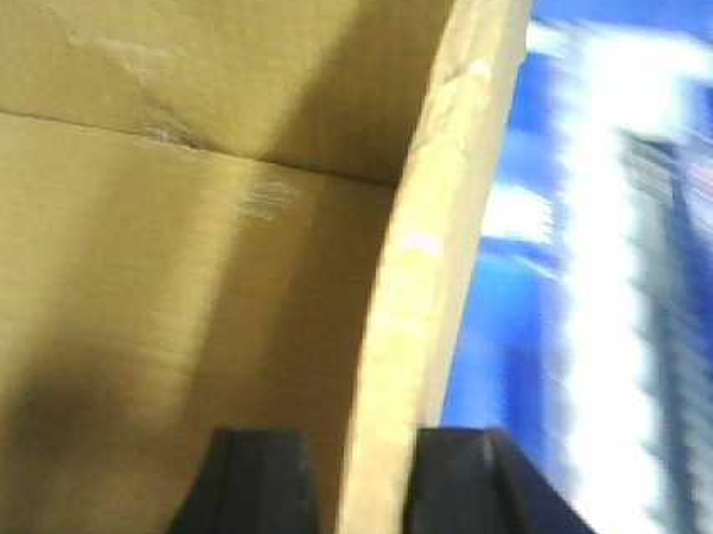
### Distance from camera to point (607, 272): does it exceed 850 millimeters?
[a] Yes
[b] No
[b] No

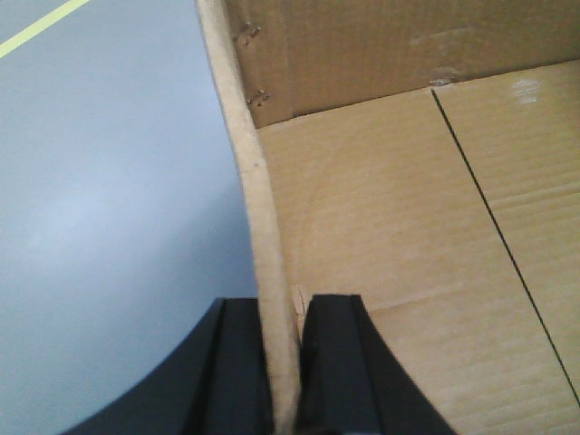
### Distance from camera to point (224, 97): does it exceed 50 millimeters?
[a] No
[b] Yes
[b] Yes

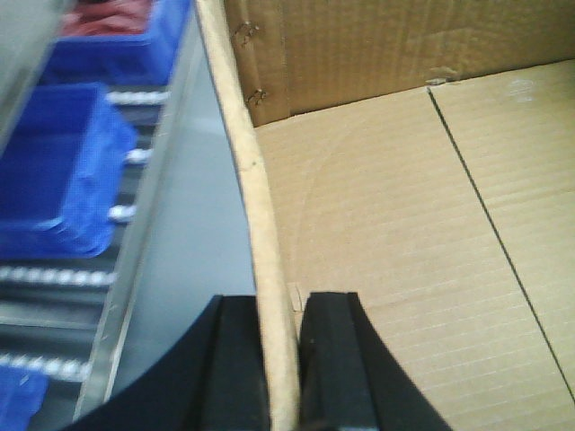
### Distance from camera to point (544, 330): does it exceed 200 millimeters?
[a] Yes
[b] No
[a] Yes

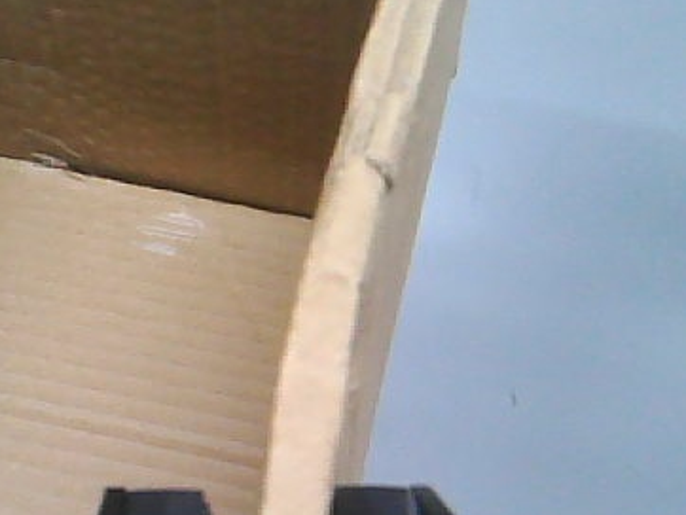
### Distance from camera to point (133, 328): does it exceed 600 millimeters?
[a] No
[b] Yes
[a] No

